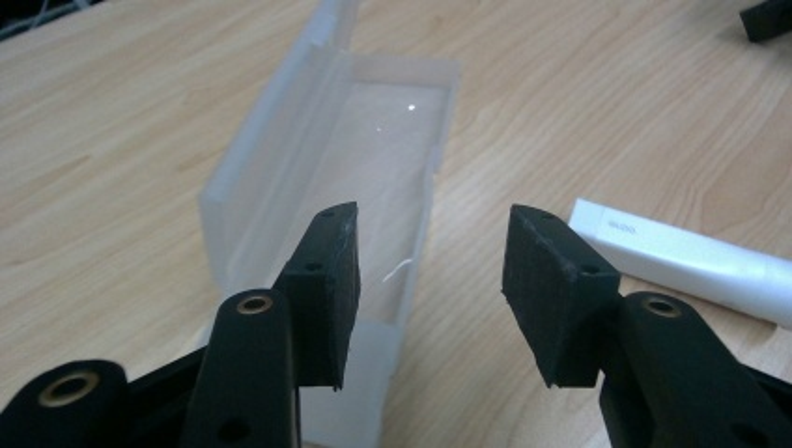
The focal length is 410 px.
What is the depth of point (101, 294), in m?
0.191
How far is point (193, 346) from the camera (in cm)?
17.4
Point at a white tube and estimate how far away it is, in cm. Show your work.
Location: (697, 266)
Edge pixels: (675, 288), (694, 233)
Size in pixels = sqrt((694 - 675)^2 + (288 - 233)^2) = 58 px
True size: about 2.3 cm
Depth = focal length * true size / size in pixels = 410 * 2.3 / 58 = 16.3 cm
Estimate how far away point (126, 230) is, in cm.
21.1
